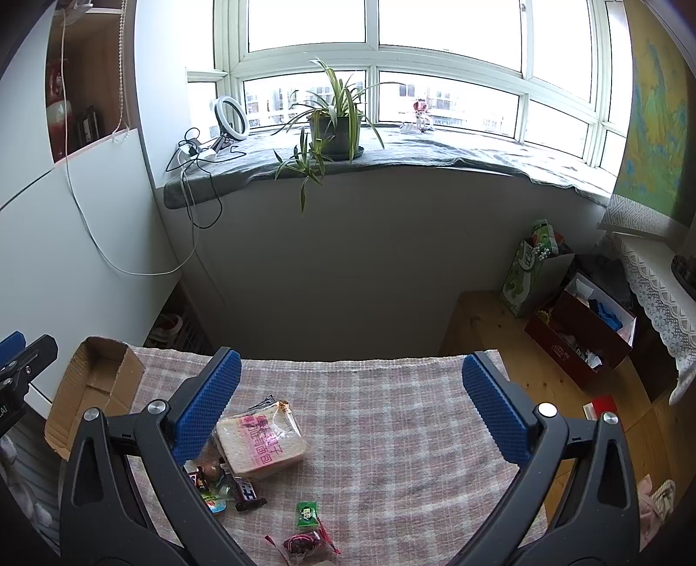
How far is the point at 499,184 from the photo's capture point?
2.070ft

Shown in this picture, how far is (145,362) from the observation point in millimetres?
386

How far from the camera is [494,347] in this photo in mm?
690

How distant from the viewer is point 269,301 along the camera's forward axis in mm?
859

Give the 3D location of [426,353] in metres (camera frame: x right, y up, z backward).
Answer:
(0.325, -0.327, -1.068)

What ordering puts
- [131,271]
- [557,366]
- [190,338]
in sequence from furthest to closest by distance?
[190,338], [557,366], [131,271]

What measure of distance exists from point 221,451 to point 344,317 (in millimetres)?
672

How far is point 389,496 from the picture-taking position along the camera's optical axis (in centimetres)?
24.5

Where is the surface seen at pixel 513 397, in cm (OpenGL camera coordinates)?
(5.5, -4.1, -7.1)

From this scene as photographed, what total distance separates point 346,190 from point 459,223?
1.084ft

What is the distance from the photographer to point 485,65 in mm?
954

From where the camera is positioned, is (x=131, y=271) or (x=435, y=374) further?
(x=131, y=271)

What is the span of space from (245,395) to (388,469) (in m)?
0.234

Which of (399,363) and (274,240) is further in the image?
(274,240)

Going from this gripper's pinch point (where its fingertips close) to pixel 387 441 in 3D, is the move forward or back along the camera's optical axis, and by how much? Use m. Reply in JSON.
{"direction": "forward", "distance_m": 0.180}

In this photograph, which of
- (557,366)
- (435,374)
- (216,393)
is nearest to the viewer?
(216,393)

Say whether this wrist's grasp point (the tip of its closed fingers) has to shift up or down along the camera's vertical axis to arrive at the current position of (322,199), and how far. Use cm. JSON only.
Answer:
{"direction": "up", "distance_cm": 22.8}

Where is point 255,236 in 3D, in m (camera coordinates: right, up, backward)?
(-0.263, 0.109, -0.713)

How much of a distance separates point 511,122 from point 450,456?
165.6cm

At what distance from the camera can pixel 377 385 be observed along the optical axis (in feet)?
1.240

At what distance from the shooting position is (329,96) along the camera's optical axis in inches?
44.73

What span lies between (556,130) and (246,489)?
6.861 ft

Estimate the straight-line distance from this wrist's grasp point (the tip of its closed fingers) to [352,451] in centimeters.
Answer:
25.8

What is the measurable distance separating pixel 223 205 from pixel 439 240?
611mm

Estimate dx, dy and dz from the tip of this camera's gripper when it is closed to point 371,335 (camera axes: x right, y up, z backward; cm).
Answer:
(8.0, -18.6, -84.7)

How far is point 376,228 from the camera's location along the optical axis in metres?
0.713

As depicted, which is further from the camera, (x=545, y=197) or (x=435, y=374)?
(x=545, y=197)
